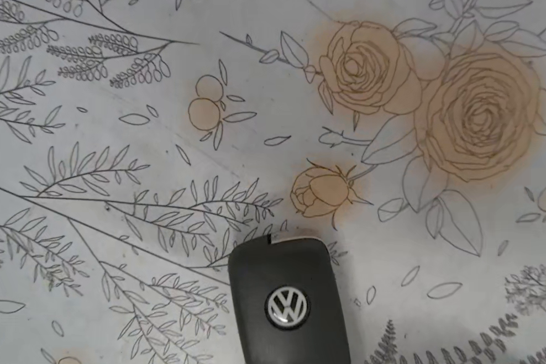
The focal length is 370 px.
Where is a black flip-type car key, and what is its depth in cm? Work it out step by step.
Location: (285, 293)
Edges: (241, 343), (344, 324)
Apparent size = √((344 - 241)² + (343 - 324)²) = 105 px
Physical size ≈ 3.3 cm
Distance from the camera = focal length × physical size / apparent size = 370 × 3.3 / 105 = 11.6 cm
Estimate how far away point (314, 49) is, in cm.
11.7
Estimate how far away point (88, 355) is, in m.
0.133
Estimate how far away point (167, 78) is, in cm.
11.7
